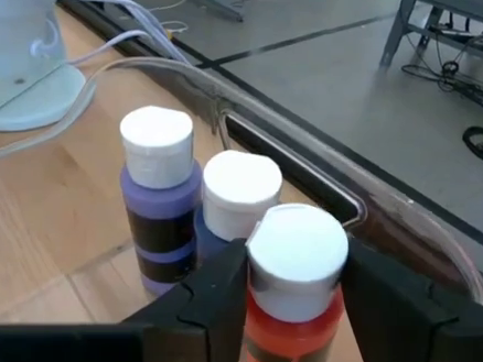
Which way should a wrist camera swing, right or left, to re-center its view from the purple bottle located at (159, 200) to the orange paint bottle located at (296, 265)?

Right.

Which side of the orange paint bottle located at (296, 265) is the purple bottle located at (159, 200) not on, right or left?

Right.

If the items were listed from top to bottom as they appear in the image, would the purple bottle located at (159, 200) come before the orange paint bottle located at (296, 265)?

Yes.

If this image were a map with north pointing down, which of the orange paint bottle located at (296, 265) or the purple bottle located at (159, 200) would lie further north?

The orange paint bottle.

